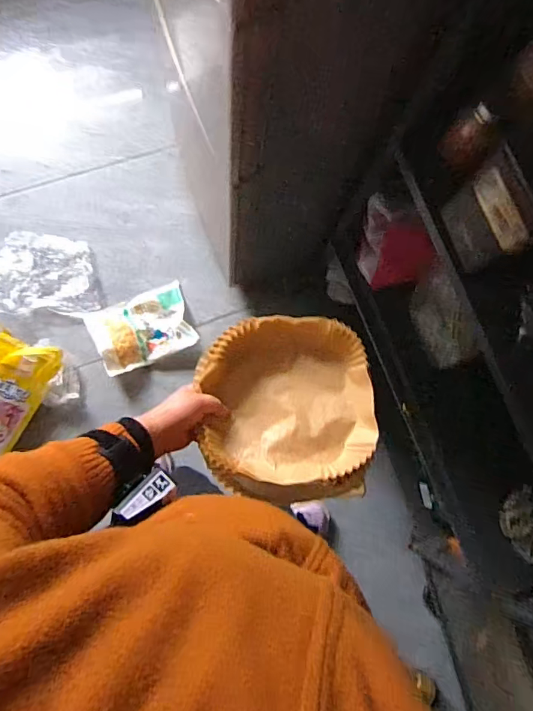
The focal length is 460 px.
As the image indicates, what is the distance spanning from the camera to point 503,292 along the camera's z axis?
0.662m

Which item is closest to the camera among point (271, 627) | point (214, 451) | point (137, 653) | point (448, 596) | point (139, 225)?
point (137, 653)

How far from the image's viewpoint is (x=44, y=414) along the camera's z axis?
1.309 meters

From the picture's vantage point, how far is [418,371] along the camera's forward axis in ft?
3.341

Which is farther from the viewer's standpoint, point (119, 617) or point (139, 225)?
point (139, 225)

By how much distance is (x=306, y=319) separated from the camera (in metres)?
0.606

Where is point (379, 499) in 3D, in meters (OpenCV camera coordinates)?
(0.349, 0.443, 1.410)

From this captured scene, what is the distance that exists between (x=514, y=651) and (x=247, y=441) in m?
1.001

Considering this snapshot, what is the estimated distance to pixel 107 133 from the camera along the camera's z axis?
61.46 inches

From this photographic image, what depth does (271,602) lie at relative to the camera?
0.911 ft

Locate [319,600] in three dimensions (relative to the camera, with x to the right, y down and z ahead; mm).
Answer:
(35, 163, 303)

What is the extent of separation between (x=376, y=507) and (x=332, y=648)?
1.230 m

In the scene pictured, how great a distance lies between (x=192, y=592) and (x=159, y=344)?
118.9cm

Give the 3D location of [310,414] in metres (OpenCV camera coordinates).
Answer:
(0.058, 0.078, 0.608)

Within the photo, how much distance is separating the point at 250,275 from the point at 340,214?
31.6 cm

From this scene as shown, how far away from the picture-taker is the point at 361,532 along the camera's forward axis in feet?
4.824

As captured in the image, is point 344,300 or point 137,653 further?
point 344,300

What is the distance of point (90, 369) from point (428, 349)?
0.948 m

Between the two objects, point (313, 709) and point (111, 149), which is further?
point (111, 149)

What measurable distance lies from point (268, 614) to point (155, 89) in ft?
6.389

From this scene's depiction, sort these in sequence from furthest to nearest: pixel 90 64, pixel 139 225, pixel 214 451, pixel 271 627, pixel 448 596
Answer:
pixel 90 64 > pixel 139 225 > pixel 448 596 > pixel 214 451 > pixel 271 627

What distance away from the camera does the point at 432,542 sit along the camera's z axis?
50.75 inches

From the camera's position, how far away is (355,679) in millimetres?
258
